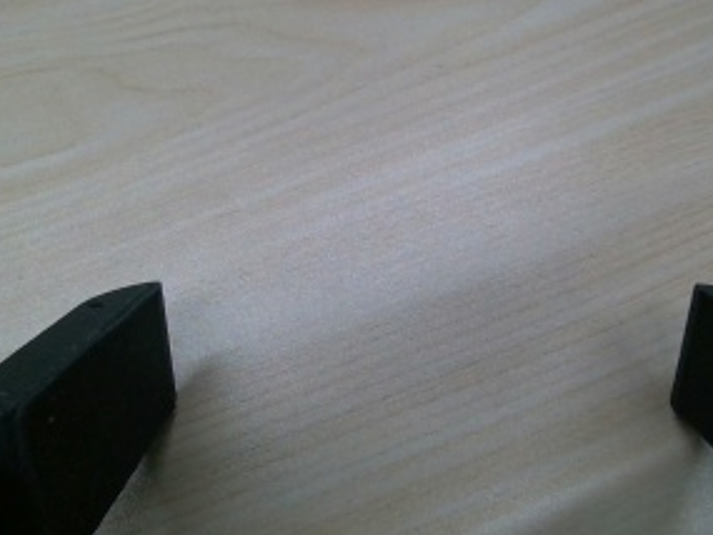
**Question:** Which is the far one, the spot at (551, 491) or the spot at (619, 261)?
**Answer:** Farther: the spot at (619, 261)

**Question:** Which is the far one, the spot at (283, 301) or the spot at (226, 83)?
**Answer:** Farther: the spot at (226, 83)

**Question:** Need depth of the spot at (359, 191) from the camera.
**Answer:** The depth is 0.160 m.

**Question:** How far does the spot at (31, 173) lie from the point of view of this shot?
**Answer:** It's about 0.165 m away.

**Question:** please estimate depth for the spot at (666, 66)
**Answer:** Depth: 0.179 m.

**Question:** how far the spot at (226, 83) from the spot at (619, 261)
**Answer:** It comes to 0.133 m.

